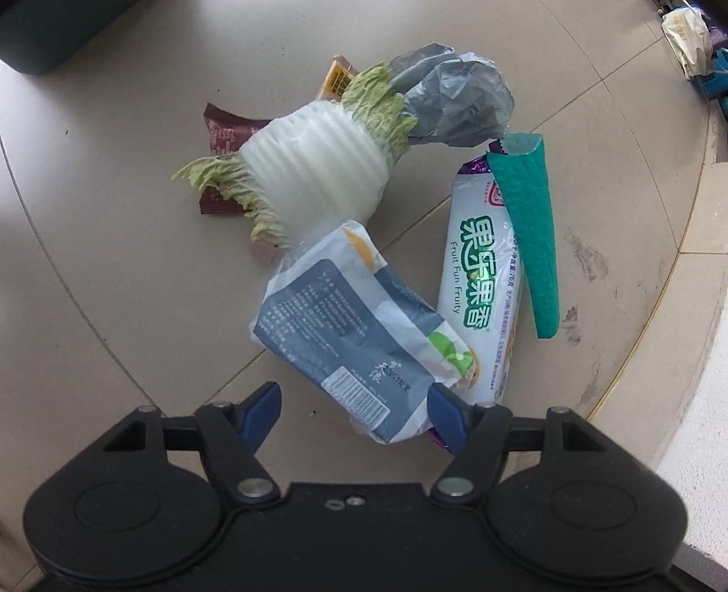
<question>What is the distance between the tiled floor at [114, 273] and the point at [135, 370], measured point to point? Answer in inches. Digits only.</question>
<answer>2.8</answer>
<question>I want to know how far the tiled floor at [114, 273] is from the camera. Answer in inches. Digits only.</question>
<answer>7.7</answer>
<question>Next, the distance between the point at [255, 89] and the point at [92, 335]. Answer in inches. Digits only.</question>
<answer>8.5</answer>
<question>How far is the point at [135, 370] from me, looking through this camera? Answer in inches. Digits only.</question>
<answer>8.1</answer>
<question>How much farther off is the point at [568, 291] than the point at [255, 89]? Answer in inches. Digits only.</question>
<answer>3.7</answer>
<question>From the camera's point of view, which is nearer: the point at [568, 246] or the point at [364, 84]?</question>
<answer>point at [364, 84]</answer>
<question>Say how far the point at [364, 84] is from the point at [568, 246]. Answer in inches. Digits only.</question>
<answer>9.6</answer>
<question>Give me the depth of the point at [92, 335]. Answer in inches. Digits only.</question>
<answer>7.6</answer>
